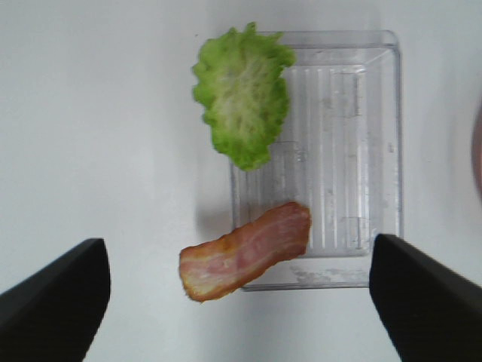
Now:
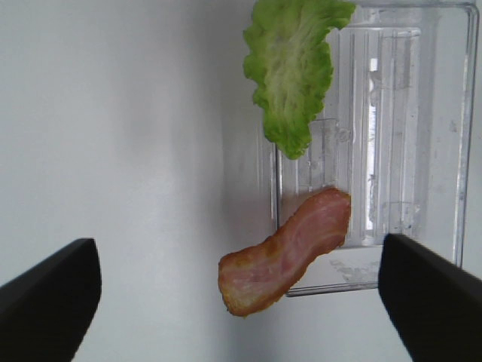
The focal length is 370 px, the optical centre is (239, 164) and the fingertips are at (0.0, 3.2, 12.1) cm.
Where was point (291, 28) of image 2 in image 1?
[240, 66]
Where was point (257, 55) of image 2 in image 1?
[206, 85]
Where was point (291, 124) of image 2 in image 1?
[249, 143]
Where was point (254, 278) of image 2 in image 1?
[210, 269]
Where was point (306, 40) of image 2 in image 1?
[258, 75]
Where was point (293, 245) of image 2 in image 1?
[250, 247]
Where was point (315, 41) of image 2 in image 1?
[271, 76]
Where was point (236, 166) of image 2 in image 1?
[207, 179]
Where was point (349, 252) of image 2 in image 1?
[309, 260]
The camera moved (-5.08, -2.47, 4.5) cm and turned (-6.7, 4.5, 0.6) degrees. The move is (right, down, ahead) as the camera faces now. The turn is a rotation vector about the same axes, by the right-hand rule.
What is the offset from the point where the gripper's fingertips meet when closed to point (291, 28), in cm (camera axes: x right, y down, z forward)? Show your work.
Same point in image 1: (240, 66)
Lens distortion: small
Without the rotation = (240, 66) rotated by (6.7, -4.5, -0.6) degrees = (209, 18)
Shift in x = 209 − 291 = -82 px
Pixels from centre = 209 − 239 = -30 px
Depth = (focal length × move right − pixels from centre × move ahead) / shift = (370 × (-5.08) − (-30) × 4.5) / (-82) = (-1879.6 − (-135)) / (-82) = -1744.6 / (-82) = 21.3 cm
Right of the camera = (x − centre x) × depth / focal length = (291 − 239) × 21.3 / 370 = 3.0 cm
Down from the camera = (y − centre y) × depth / focal length = (28 − 164) × 21.3 / 370 = -7.8 cm
From the fingertips = (right, down, depth) − fingertips = (3.0, -7.8, 21.3) − (0.0, 3.2, 12.1) = (3.0, -11.0, 9.2) cm
If I closed now, would that point be between the fingertips? no
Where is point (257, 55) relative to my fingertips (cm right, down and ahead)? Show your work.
Same point in image 1: (206, 85)
Lens distortion: small
Without the rotation = (206, 85) rotated by (6.7, -4.5, -0.6) degrees = (174, 38)
Shift in x = 174 − 257 = -83 px
Pixels from centre = 174 − 239 = -65 px
Depth = (focal length × move right − pixels from centre × move ahead) / shift = (370 × (-5.08) − (-65) × 4.5) / (-83) = (-1879.6 − (-292.5)) / (-83) = -1587.1 / (-83) = 19.1 cm
Right of the camera = (x − centre x) × depth / focal length = (257 − 239) × 19.1 / 370 = 0.9 cm
Down from the camera = (y − centre y) × depth / focal length = (55 − 164) × 19.1 / 370 = -5.6 cm
From the fingertips = (right, down, depth) − fingertips = (0.9, -5.6, 19.1) − (0.0, 3.2, 12.1) = (0.9, -8.8, 7.0) cm
If I closed now, would that point be between the fingertips? no
